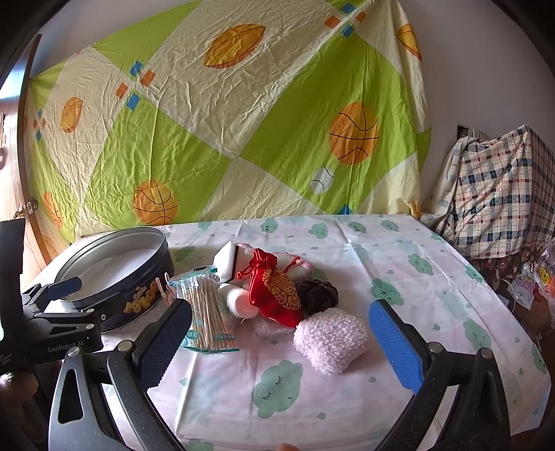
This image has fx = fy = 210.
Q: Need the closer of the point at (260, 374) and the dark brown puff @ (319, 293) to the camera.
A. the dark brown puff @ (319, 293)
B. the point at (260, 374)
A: B.
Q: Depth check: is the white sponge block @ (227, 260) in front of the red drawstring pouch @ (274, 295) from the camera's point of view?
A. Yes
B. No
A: B.
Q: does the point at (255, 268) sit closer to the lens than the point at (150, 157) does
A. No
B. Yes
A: B.
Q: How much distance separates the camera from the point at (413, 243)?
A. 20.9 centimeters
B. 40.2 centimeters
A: B.
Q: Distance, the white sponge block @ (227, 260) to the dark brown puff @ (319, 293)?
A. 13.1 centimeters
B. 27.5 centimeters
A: A.
